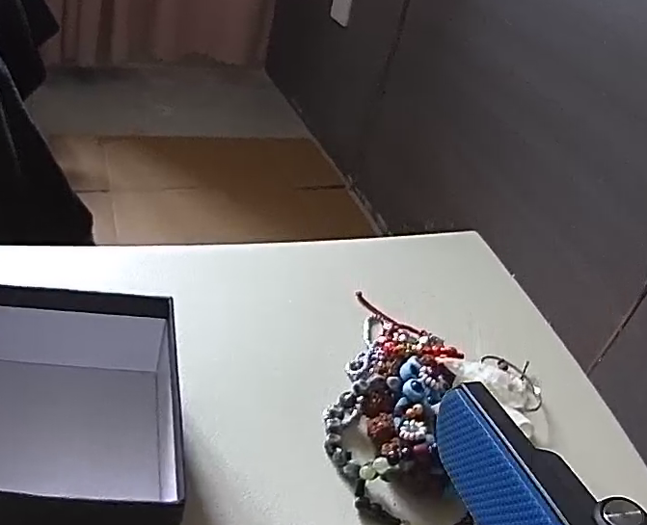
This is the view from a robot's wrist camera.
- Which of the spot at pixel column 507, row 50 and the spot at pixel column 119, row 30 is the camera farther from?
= spot at pixel column 119, row 30
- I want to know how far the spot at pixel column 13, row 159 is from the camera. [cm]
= 69.9
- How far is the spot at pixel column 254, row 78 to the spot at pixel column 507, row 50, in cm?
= 101.4
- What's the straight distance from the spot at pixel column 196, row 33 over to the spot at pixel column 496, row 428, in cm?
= 169.0
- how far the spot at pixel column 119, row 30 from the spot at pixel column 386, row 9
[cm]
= 75.1
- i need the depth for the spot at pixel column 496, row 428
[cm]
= 10.1
